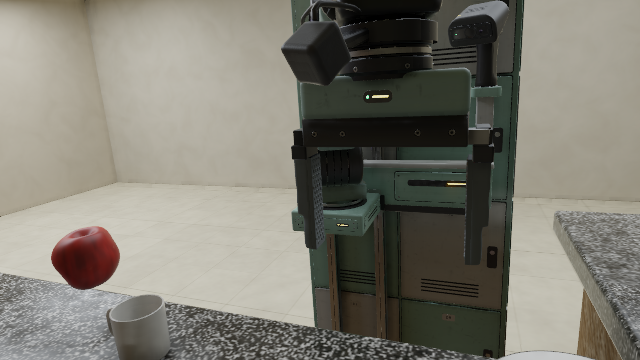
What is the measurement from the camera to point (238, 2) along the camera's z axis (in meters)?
5.256

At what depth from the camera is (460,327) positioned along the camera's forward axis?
1.069 meters

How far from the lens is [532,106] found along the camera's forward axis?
4.313 m

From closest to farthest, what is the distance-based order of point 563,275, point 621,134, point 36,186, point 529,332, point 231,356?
point 231,356 → point 529,332 → point 563,275 → point 621,134 → point 36,186

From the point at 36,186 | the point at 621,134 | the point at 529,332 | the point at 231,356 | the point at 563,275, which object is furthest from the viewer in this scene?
the point at 36,186

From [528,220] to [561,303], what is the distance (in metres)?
1.565

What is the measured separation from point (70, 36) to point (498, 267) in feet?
22.990

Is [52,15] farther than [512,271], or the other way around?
[52,15]

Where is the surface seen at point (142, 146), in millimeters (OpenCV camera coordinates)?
(-2944, -556, 6459)

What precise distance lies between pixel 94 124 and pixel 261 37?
329.0cm

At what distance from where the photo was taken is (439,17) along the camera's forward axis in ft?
2.973

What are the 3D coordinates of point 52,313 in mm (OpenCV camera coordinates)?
(-601, 300, 875)

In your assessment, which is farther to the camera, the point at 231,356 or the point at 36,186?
the point at 36,186

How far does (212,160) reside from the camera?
602.3 centimetres

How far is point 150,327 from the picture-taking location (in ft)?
2.201

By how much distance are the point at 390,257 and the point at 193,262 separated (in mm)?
2653

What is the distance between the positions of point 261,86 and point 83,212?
113.55 inches

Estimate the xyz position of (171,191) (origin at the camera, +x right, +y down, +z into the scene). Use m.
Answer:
(-2.267, 0.176, 5.944)

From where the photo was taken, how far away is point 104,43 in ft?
20.446

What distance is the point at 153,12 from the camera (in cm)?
576.9

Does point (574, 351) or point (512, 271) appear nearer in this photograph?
point (574, 351)

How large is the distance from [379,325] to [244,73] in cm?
491.3

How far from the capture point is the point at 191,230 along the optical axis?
4.163 meters
